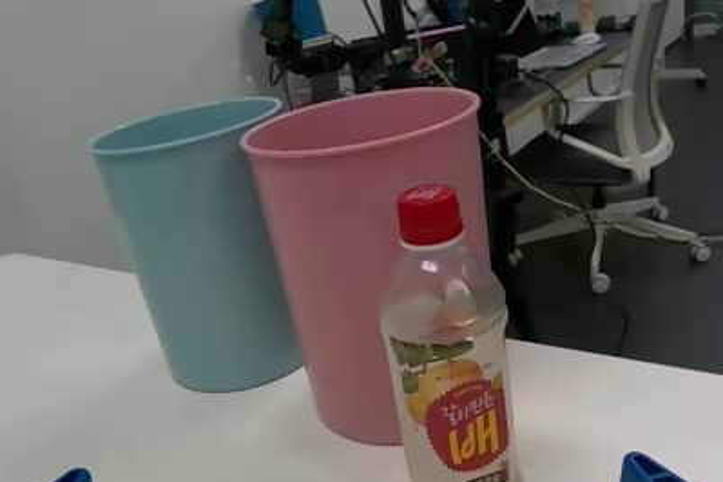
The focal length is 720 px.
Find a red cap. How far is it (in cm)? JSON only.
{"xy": [423, 216], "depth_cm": 34.5}
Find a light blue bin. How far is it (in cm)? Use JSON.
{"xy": [192, 221], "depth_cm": 54.8}
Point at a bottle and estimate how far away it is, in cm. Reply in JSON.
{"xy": [443, 330], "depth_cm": 35.2}
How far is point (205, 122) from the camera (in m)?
0.667
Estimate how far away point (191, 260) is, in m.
0.562
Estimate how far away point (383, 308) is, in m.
0.376
